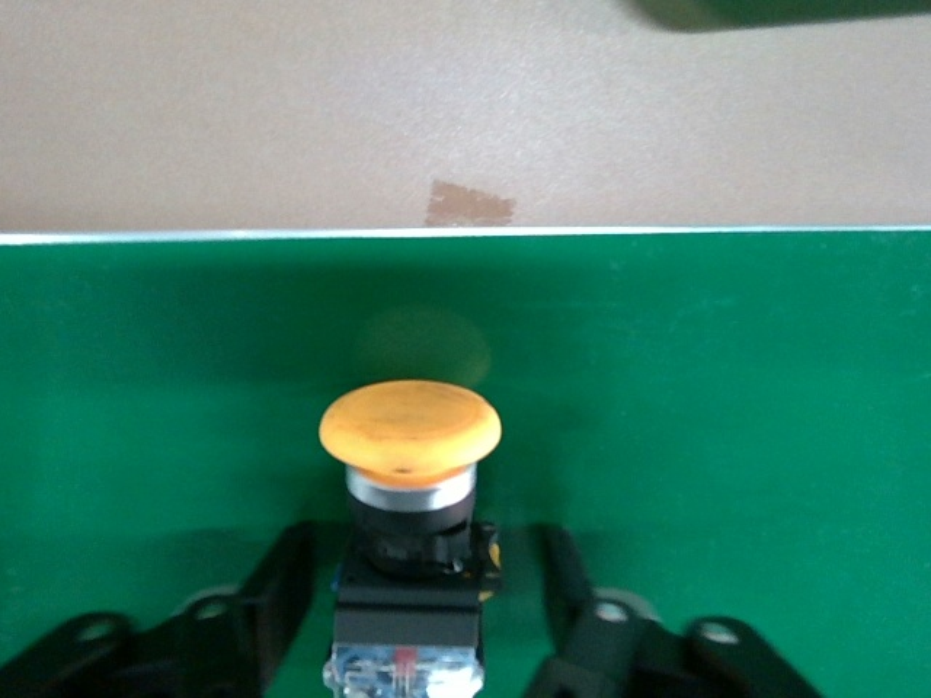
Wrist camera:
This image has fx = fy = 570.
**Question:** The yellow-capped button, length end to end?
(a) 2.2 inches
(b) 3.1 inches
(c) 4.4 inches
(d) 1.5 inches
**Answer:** d

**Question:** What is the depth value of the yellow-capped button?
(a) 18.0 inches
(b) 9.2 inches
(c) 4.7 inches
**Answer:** c

